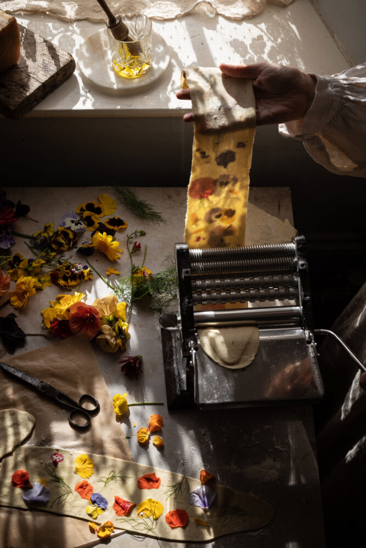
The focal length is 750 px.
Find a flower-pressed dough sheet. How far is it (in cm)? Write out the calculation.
Position in the image: (220, 187)
Edges: (216, 69), (229, 367)
Size in the image = √((229 − 216)² + (367 − 69)²) = 298 px
Real size ≈ 41.5 cm
Distance = focal length × real size / size in the image = 750 × 41.5 / 298 = 104.4 cm
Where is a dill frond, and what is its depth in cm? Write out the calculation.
Position in the image: (138, 205)
Edges: (115, 188), (164, 222)
Size in the image = √((164 − 115)² + (222 − 188)²) = 60 px
Real size ≈ 10.1 cm
Distance = focal length × real size / size in the image = 750 × 10.1 / 60 = 126.2 cm
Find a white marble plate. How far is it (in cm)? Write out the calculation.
Position in the image: (103, 62)
Edges: (78, 60), (167, 66)
Size in the image = √((167 − 78)² + (66 − 60)²) = 89 px
Real size ≈ 15.1 cm
Distance = focal length × real size / size in the image = 750 × 15.1 / 89 = 127.2 cm
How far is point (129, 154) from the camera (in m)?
1.370
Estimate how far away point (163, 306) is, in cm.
116.6
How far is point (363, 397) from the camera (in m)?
1.036
